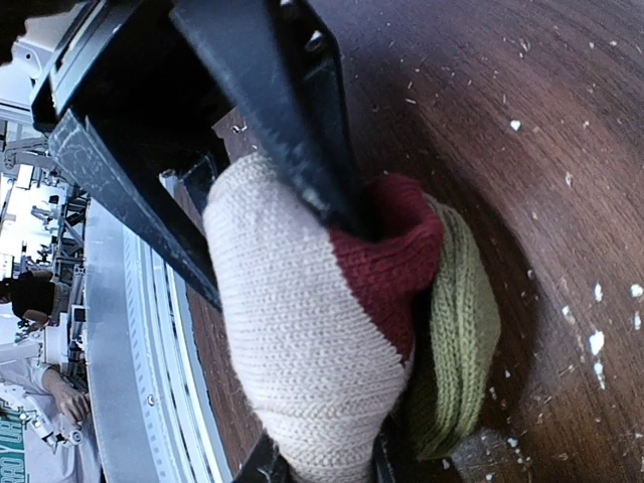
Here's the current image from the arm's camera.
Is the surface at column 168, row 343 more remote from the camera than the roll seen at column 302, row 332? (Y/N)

Y

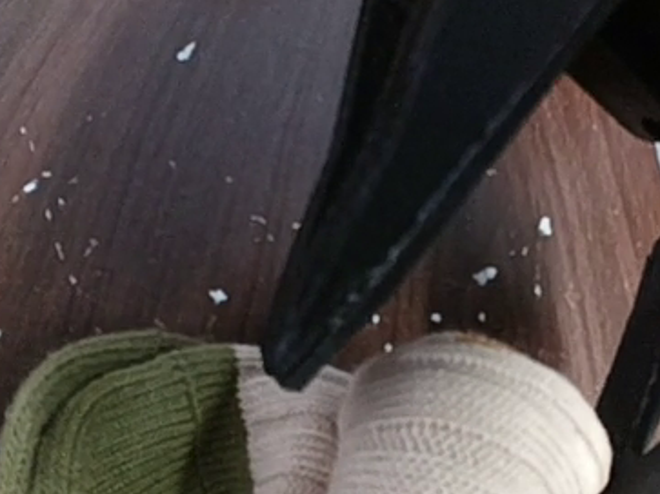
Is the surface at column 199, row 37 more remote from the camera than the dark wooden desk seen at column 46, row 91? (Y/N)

Y

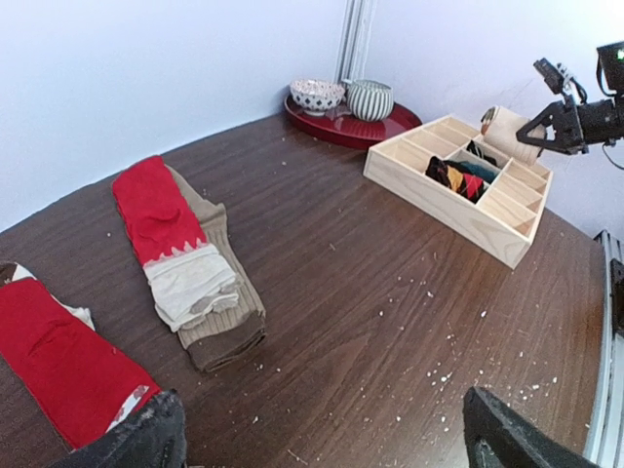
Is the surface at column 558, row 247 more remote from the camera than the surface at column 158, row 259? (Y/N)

Y

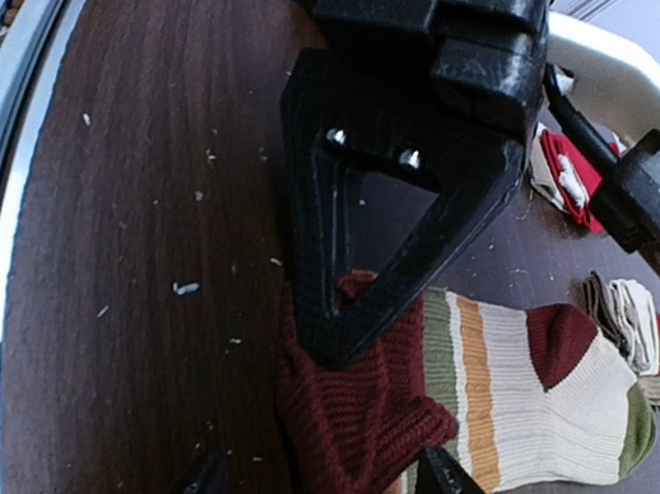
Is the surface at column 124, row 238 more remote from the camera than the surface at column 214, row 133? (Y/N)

N

